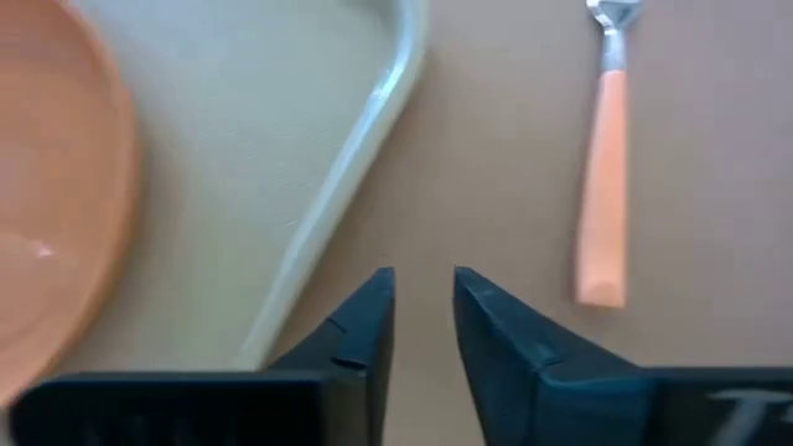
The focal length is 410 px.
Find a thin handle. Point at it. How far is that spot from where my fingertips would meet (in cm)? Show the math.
Where the fingertips would meet: pixel (434, 292), depth ≈ 10.9 cm
Thin handle: pixel (601, 224), depth ≈ 18.3 cm
Ahead = object depth − fingertip depth = 18.3 − 10.9 = 7.4 cm
Right of the fingertips ≈ 8.3 cm
Down from the fingertips ≈ -1.8 cm
Total distance = √(ahead² + right² + down²) = √(7.4² + 8.3² + (-1.8)²) = 11.3 cm
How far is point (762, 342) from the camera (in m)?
0.18
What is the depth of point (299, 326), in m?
0.20
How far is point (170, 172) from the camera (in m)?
0.21
